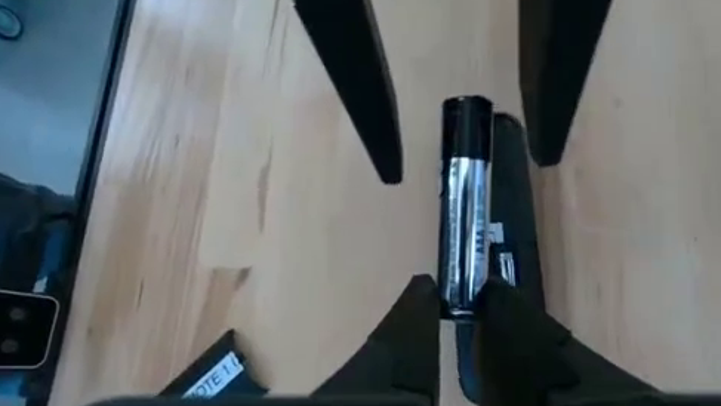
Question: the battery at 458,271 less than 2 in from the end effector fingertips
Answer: Yes

